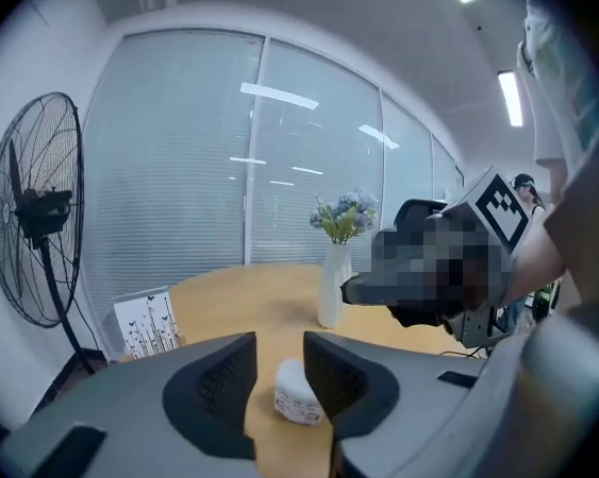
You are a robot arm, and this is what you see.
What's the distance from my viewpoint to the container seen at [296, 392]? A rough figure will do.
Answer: 135 mm
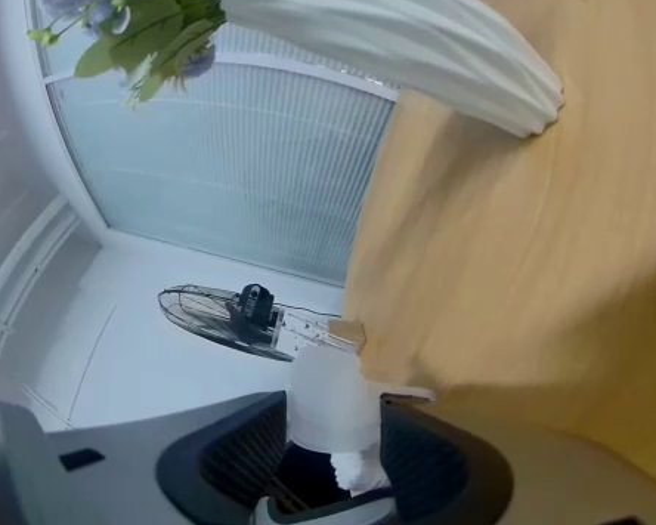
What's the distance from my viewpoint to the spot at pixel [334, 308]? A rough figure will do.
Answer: 1405 mm
